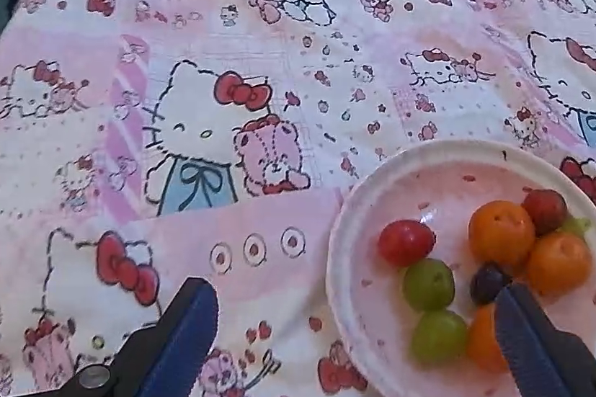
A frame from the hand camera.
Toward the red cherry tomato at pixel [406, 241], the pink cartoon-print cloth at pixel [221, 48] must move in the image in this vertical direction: down.
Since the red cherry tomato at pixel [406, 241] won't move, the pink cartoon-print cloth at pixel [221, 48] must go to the right in the image to meet it.
